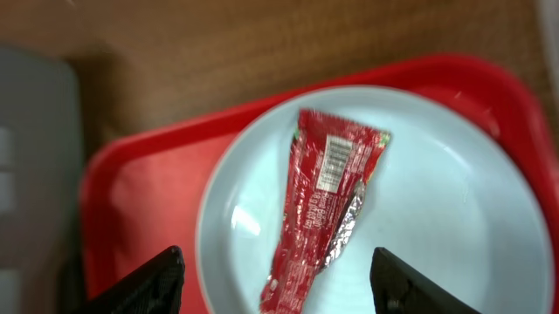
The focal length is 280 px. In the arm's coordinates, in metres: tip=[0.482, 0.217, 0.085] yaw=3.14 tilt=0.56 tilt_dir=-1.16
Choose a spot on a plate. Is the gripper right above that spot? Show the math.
Plate: at (451, 214)
Where the gripper would land: (307, 226)
Offset right in the image ≈ 0.079 m
Offset up in the image ≈ 0.008 m
Image right, in the arm's axes = (cos(yaw), sin(yaw)) = (cos(3.14), sin(3.14)) = (-1.000, 0.002)
Image up, in the arm's axes = (-sin(yaw), cos(yaw)) = (-0.002, -1.000)
Move = offset right * image right + offset up * image up = 0.079 * (-1.000, 0.002) + 0.008 * (-0.002, -1.000) = (-0.079, -0.008) m
New position = tip + move = (0.482, 0.217) + (-0.079, -0.008) = (0.403, 0.209) m
Length of the move = sqrt((-0.079)^2 + (-0.008)^2) = 0.079 m
Lined up (within 0.02 m)? 0.079 >= 0.02, so no
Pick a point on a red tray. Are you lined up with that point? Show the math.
Red tray: at (150, 170)
Where the gripper would land: (307, 226)
Offset right in the image ≈ -0.122 m
Offset up in the image ≈ 0.034 m
Image right, in the arm's axes = (cos(yaw), sin(yaw)) = (cos(3.14), sin(3.14)) = (-1.000, 0.002)
Image up, in the arm's axes = (-sin(yaw), cos(yaw)) = (-0.002, -1.000)
Move = offset right * image right + offset up * image up = -0.122 * (-1.000, 0.002) + 0.034 * (-0.002, -1.000) = (0.122, -0.034) m
New position = tip + move = (0.482, 0.217) + (0.122, -0.034) = (0.604, 0.183) m
Length of the move = sqrt(0.122^2 + (-0.034)^2) = 0.127 m
Lined up (within 0.02 m)? 0.127 >= 0.02, so no
